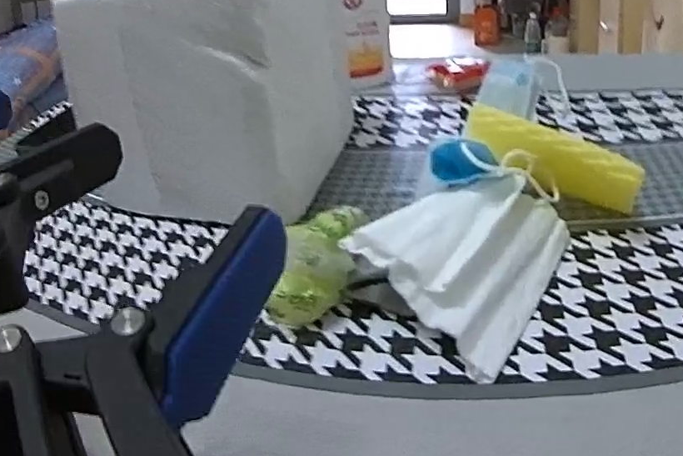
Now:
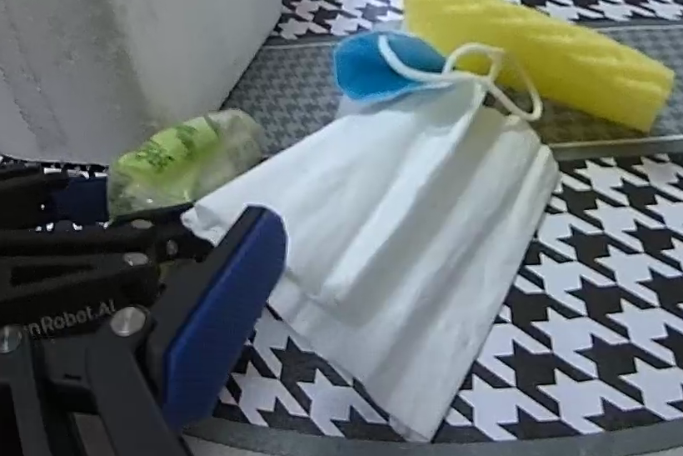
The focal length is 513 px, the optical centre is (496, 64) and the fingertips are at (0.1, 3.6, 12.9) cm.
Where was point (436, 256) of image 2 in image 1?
[496, 274]
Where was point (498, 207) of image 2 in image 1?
[533, 250]
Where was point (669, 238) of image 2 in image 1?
[642, 275]
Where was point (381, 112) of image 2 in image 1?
[459, 190]
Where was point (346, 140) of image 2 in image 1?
[439, 205]
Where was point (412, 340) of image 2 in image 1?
[483, 321]
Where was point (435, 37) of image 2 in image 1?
[492, 145]
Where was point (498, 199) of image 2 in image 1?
[532, 245]
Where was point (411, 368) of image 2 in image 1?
[482, 338]
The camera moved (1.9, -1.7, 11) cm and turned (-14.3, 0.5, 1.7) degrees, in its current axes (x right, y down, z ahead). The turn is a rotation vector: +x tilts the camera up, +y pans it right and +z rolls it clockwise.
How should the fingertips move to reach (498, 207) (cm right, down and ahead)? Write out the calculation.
Match in image 1: (533, 250)
Lens distortion: too large to triangulate
Depth ≈ 17.1 cm
Right of the camera = (x - centre x) × depth / focal length = (498 - 496) × 17.1 / 513 = 0.1 cm
Down from the camera = (y - centre y) × depth / focal length = (207 - 64) × 17.1 / 513 = 4.8 cm
From the fingertips = (right, down, depth) - fingertips = (0.1, 4.8, 17.1) - (0.1, 3.6, 12.9) = (0.0, 1.2, 4.2) cm
Would closing now pinch that exact spot? no
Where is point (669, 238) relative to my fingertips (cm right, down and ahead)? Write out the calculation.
Match in image 1: (642, 275)
Lens distortion: too large to triangulate
Depth ≈ 17.4 cm
Right of the camera ≈ 6.4 cm
Down from the camera ≈ 6.4 cm
From the fingertips = (right, down, depth) - fingertips = (6.4, 6.4, 17.4) - (0.1, 3.6, 12.9) = (6.3, 2.8, 4.5) cm
Would closing now pinch that exact spot? no
